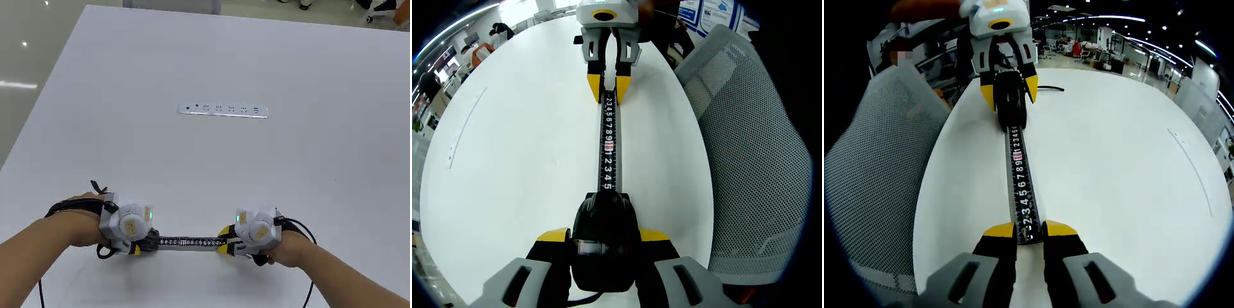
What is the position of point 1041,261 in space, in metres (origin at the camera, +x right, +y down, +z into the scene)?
(0.010, 0.099, 0.102)

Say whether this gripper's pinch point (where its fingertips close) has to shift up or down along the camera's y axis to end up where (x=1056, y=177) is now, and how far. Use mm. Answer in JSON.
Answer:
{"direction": "up", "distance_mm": 37}

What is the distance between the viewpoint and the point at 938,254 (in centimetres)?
9.8

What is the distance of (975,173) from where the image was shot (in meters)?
0.17

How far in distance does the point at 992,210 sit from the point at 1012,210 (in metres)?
0.02

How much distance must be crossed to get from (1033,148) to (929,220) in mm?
179

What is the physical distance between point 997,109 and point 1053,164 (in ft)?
0.39

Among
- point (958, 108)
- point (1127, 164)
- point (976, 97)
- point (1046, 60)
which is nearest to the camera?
point (1127, 164)

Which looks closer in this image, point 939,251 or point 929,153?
point 939,251

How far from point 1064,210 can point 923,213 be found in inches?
7.21

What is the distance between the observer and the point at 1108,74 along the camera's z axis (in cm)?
51.2

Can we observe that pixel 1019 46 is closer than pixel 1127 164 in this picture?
Yes

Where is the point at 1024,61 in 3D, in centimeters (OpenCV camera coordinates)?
(-1.0, -14.4, 16.6)

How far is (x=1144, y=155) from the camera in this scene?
0.589ft

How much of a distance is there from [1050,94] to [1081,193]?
25.6 centimetres

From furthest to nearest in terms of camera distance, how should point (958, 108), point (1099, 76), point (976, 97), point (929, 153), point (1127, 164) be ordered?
1. point (1099, 76)
2. point (976, 97)
3. point (958, 108)
4. point (929, 153)
5. point (1127, 164)

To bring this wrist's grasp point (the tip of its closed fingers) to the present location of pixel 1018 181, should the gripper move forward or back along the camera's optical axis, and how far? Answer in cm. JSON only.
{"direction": "forward", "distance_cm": 2.1}

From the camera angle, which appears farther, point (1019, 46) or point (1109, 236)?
point (1019, 46)

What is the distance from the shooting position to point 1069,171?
16.8cm

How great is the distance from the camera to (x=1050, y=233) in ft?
0.27

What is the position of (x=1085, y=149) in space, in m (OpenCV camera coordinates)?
(0.082, -0.013, 0.191)

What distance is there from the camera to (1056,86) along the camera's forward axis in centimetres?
34.7

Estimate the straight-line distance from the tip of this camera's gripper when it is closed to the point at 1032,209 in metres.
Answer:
0.01

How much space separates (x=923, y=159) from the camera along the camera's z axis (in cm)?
19.5

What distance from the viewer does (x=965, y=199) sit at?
5.73 inches

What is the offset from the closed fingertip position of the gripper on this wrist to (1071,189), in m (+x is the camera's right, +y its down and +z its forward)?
(0.043, -0.025, 0.027)

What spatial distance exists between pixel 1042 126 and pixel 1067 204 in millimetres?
136
